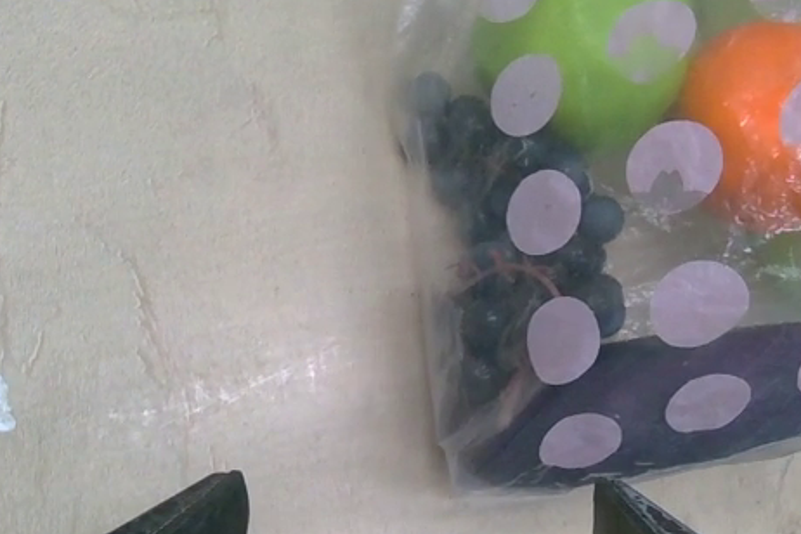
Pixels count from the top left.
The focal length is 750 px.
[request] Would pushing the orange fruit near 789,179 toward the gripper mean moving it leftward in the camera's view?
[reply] Yes.
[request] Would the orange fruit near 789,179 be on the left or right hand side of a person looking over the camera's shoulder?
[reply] Right.
